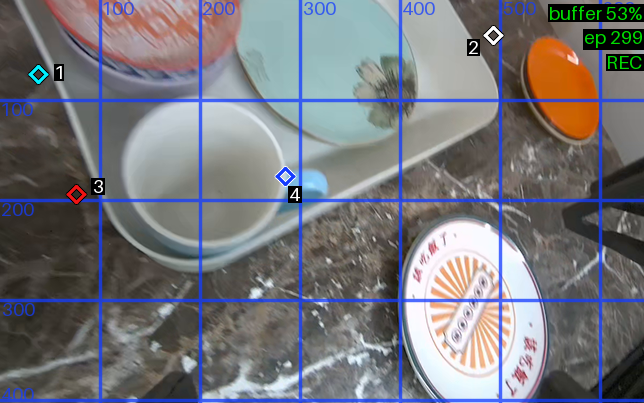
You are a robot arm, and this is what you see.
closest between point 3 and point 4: Point 4
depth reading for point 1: 30 cm
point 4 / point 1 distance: 23 cm
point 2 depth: 52 cm
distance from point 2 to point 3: 55 cm
